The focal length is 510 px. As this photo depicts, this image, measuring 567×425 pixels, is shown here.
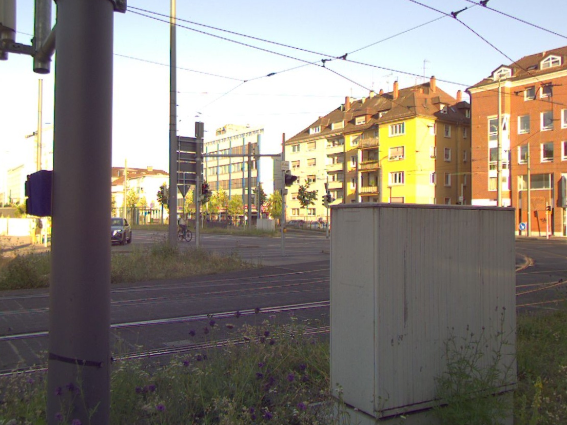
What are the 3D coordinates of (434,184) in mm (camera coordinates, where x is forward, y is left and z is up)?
(72670, -20151, 3671)

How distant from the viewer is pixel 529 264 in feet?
54.2

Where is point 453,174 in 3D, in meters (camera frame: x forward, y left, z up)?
(75.17, -23.31, 5.16)

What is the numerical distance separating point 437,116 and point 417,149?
20.0 ft

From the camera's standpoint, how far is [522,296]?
1008 cm

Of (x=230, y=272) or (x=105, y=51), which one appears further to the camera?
(x=230, y=272)

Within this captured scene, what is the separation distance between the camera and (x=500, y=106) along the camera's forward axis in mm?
61474

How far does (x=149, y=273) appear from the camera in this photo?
454 inches

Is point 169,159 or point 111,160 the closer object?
point 111,160

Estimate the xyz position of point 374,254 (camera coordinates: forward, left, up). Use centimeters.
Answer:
(273, -46, -21)

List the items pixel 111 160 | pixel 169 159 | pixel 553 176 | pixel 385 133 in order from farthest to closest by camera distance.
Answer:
pixel 385 133 → pixel 553 176 → pixel 169 159 → pixel 111 160

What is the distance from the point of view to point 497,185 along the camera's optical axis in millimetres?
61723

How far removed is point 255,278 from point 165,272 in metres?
2.26

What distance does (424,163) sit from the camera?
71299 mm

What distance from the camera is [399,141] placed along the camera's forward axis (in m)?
71.3

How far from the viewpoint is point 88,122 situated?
81.6 inches

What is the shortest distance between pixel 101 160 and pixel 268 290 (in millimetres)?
7692

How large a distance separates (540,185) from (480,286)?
5344 cm

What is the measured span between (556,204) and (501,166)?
22.2 ft

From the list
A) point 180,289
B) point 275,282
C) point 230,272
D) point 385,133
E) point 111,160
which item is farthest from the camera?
point 385,133

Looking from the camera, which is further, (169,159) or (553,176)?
(553,176)

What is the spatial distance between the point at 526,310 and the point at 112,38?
26.6 feet

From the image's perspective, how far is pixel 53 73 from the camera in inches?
79.0
